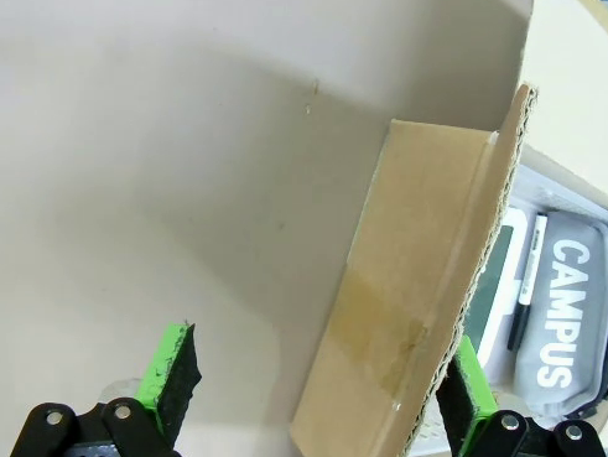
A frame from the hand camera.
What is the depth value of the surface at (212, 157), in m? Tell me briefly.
Seen from the camera, the surface at (212, 157) lies at a depth of 0.264 m.
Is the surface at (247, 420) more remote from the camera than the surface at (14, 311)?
Yes
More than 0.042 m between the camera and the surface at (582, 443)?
Yes
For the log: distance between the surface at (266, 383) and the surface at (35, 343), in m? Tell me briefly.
The estimated distance from the surface at (35, 343) to the surface at (266, 383) is 0.167 m.
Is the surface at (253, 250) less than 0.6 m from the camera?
Yes
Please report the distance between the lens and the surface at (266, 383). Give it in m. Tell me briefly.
The distance from the camera to the surface at (266, 383) is 0.320 m.
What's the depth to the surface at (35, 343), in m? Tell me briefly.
The range from the camera to the surface at (35, 343) is 0.244 m.
